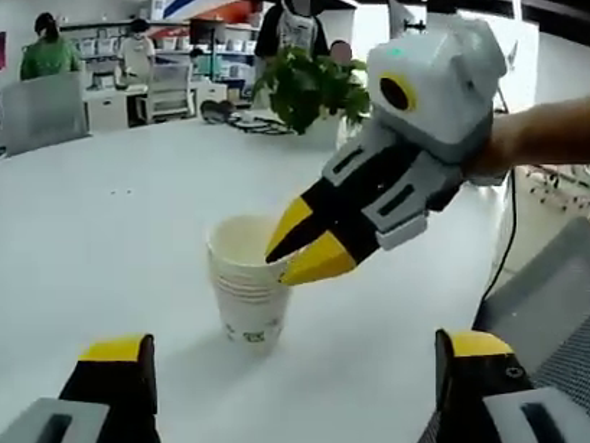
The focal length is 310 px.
Where along the depth axis is the spot at (322, 370), counting from the camera? Give it in centimeters.
=> 25.7 centimetres.
What's the extra depth of the spot at (250, 75) beyond the spot at (348, 426)? Give it in centimeters.
=> 524.5 centimetres.
Is the spot at (387, 303) less than 50 centimetres out from the lens?
=> Yes.
How much distance separates the camera from the spot at (264, 124)? Give it in centimeters.
=> 112.3 centimetres.
Using depth, how far is the spot at (348, 426) from the spot at (264, 124)? Give it in centimeters.
=> 107.4 centimetres.
How far apart, point to point, are the spot at (322, 370) and the spot at (387, 303)? Give it in centimeters.
=> 12.1 centimetres.
